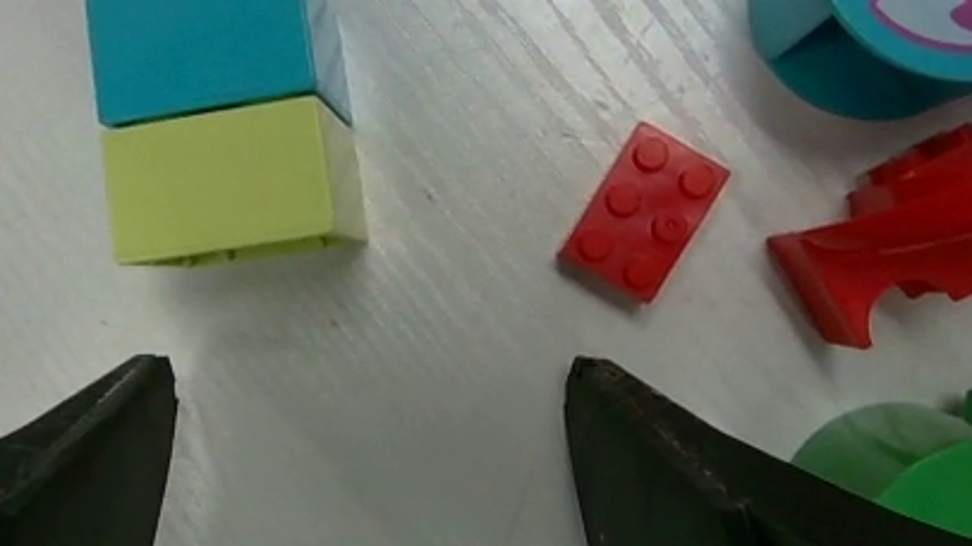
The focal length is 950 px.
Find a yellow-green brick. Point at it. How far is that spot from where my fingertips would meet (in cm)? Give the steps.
Where the fingertips would meet: at (365, 377), depth: about 14.9 cm
Yellow-green brick: at (254, 178), depth: about 12.8 cm
Ahead = object depth - fingertip depth = 12.8 - 14.9 = -2.1 cm
Right of the fingertips: about -1.5 cm
Down from the fingertips: about -3.0 cm
Total distance = sqrt(ahead^2 + right^2 + down^2) = sqrt((-2.1)^2 + (-1.5)^2 + (-3.0)^2) = 4.0 cm
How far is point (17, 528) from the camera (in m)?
0.089
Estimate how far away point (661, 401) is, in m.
0.121
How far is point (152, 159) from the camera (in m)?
0.130
